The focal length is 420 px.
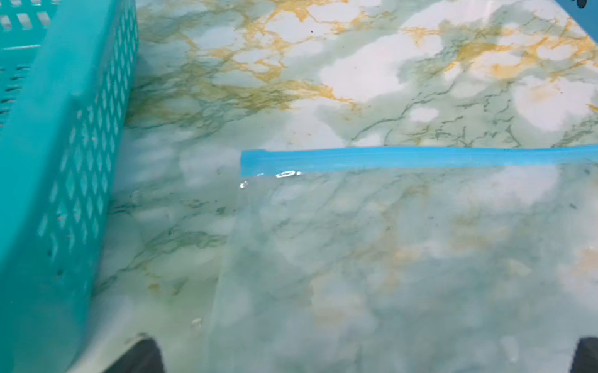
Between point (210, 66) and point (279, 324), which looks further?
point (210, 66)

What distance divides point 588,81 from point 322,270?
0.216 meters

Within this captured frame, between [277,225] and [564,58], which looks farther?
[564,58]

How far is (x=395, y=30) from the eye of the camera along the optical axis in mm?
288

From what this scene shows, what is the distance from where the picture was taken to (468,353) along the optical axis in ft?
0.553

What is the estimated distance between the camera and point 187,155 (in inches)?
9.10

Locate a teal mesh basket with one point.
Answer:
(96, 81)

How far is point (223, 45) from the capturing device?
0.282 m

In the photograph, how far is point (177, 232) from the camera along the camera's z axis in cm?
20.5

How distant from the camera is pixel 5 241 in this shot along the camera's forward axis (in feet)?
0.283

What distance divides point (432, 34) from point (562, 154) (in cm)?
12.1

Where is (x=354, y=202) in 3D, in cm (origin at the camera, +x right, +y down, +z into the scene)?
(2.9, 0.6, 20.8)

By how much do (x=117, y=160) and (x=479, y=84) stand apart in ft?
0.704

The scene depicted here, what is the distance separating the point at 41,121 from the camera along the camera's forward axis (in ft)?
0.338

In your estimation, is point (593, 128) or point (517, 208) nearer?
point (517, 208)

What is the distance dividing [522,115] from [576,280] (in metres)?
0.099

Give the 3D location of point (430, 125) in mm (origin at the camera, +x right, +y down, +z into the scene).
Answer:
(78, -33, 235)

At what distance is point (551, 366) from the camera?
163 mm
